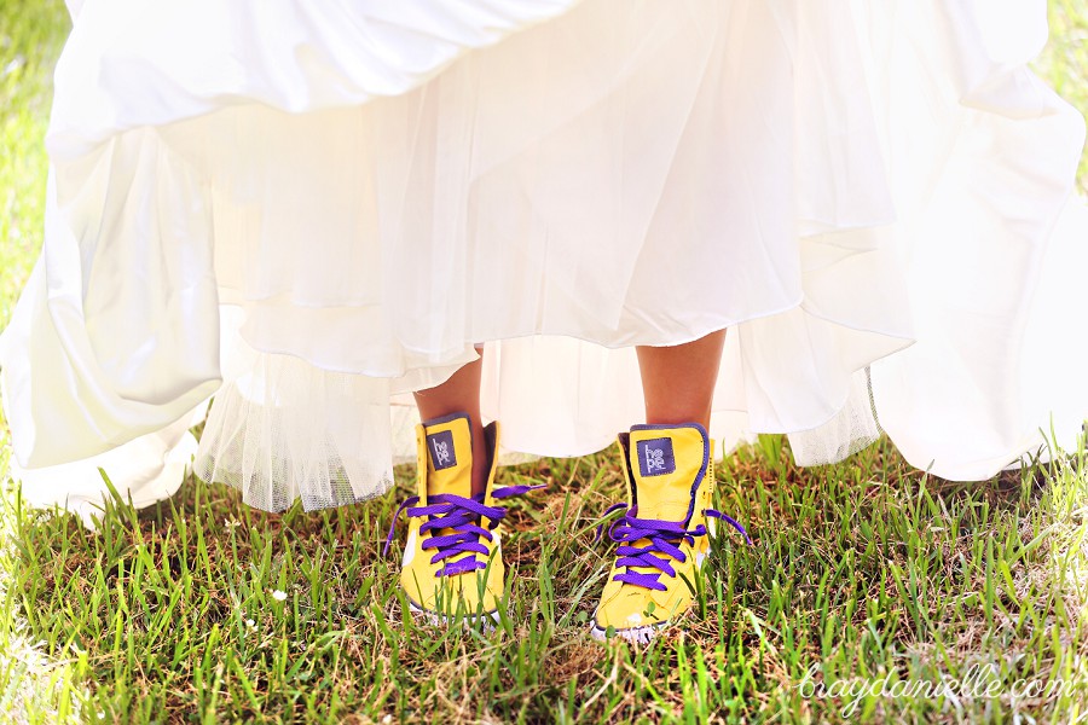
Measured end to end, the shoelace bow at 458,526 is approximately 0.2 m.
